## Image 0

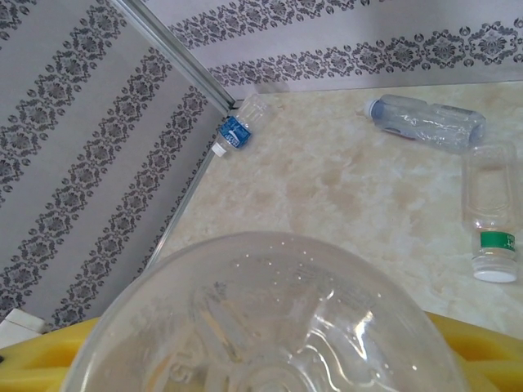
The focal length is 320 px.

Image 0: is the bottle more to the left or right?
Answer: right
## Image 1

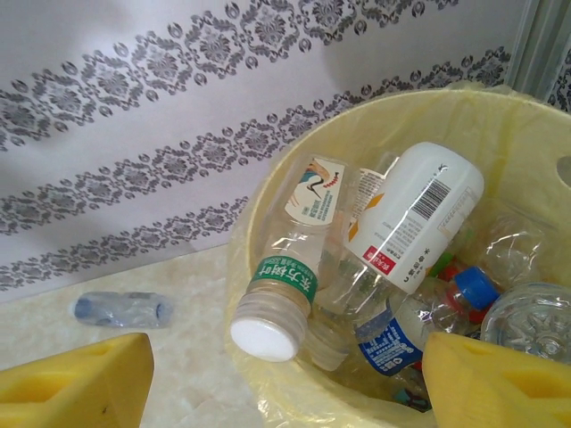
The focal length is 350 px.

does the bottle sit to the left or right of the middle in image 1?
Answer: left
